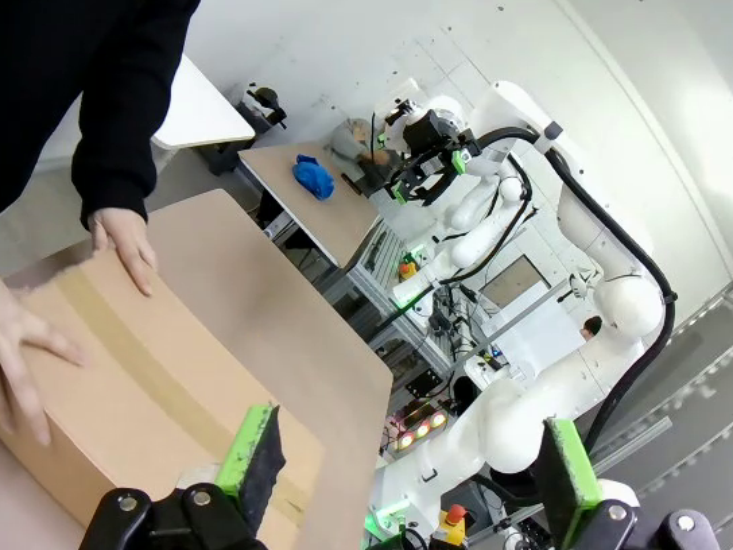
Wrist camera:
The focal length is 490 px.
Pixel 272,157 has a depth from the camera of 6.2 feet.
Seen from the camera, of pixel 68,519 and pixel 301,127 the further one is pixel 301,127.
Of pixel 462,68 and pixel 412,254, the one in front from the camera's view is pixel 412,254.
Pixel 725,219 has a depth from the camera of 9.0 feet.
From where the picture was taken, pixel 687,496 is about 6.7 feet away.
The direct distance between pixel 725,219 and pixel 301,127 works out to 9.9 feet.
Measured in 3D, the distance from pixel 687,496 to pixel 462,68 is 9.6 feet.
